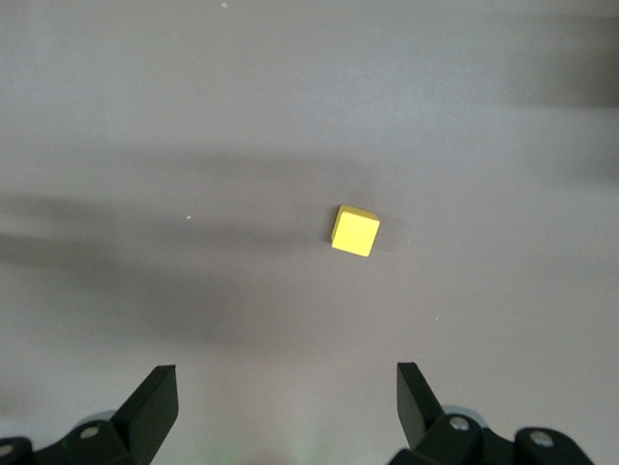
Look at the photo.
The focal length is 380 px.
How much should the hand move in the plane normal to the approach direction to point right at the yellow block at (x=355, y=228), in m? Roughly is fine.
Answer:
Right: 0.07 m / up: 0.03 m.
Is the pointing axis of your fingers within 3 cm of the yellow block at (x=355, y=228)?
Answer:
No
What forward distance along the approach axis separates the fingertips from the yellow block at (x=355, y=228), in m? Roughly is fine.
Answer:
Approximately 0.32 m.
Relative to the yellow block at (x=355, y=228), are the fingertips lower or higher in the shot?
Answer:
Lower.
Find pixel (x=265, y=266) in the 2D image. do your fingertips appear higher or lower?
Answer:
Lower.
